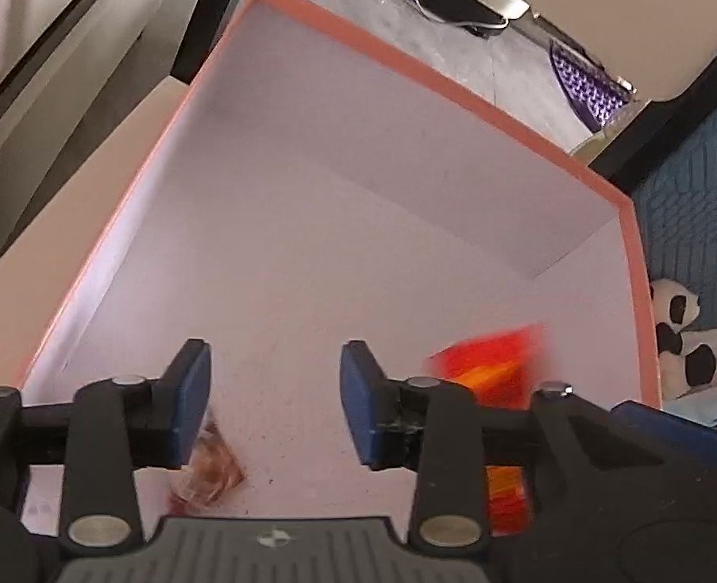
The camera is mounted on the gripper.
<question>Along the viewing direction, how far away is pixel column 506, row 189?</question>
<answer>41.7 centimeters</answer>
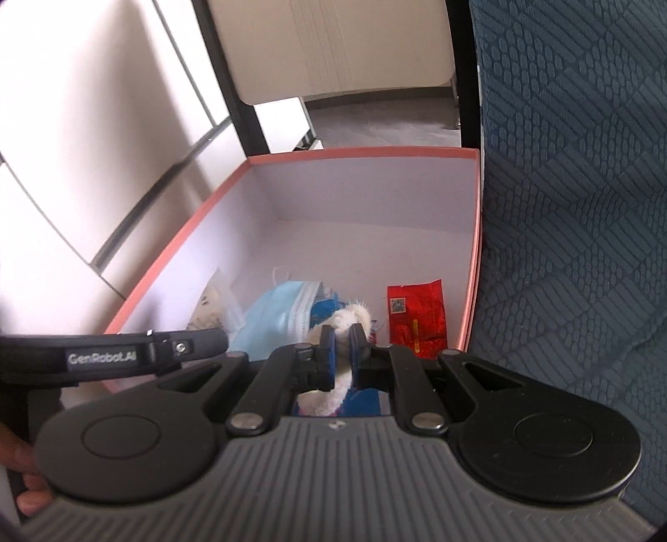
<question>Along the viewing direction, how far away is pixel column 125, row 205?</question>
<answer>42.2 centimeters</answer>
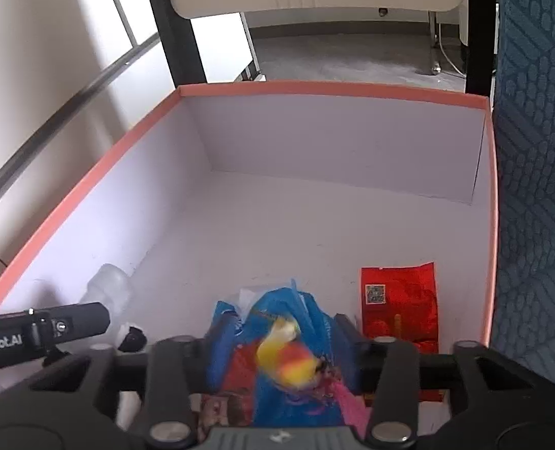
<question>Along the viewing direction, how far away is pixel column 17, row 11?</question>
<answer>33.7 centimeters</answer>
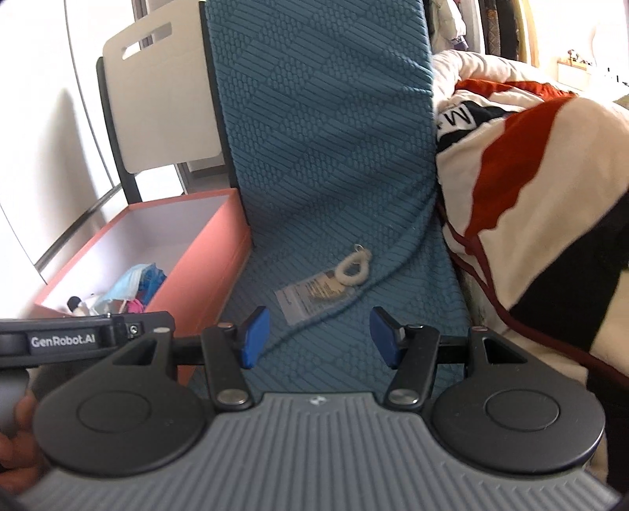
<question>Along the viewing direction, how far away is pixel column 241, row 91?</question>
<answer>42.8 centimeters</answer>
